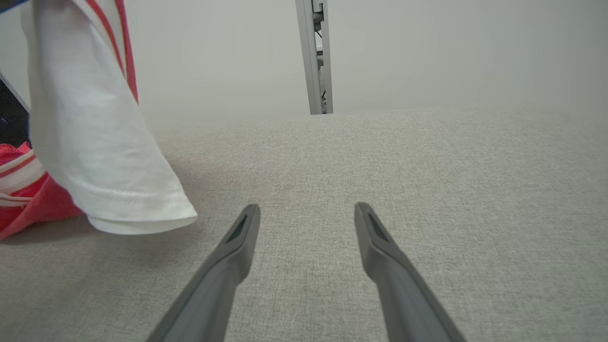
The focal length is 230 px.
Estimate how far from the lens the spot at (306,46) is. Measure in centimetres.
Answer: 57 cm.
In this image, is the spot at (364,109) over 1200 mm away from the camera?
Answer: No.
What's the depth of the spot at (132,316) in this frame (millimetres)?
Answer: 150 mm.
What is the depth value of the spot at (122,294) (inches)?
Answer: 6 in.
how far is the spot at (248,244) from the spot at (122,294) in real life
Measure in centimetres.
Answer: 14 cm.
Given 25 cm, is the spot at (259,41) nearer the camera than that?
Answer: No.
